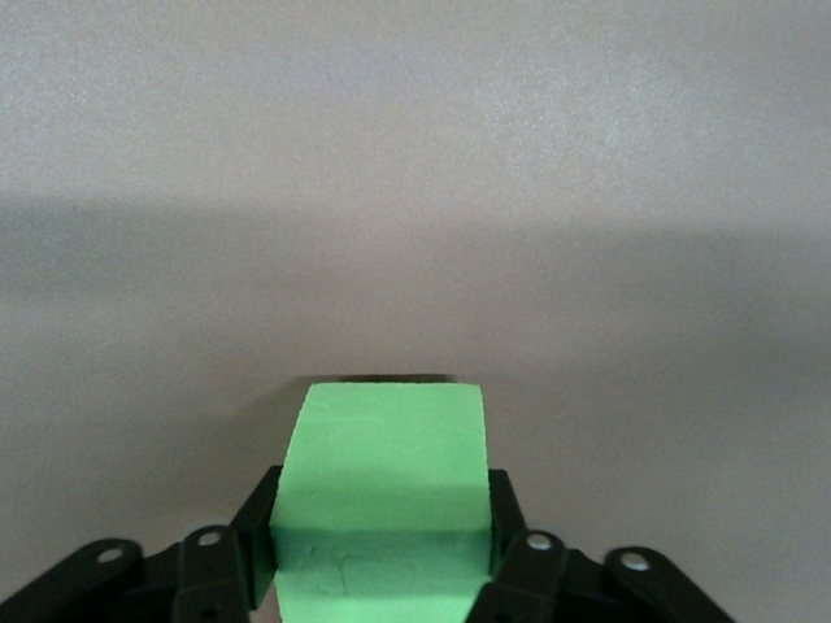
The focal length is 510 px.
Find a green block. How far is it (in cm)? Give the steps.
Pixel: (382, 515)
Edges: (275, 502), (488, 502)
Span in the image = 488 - 275 = 213 px
True span ~ 5.6 cm
Depth = focal length * true span / span in the image = 510 * 5.6 / 213 = 13.4 cm
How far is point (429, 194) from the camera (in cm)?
17.0
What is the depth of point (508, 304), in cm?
18.3
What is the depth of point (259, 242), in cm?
16.9
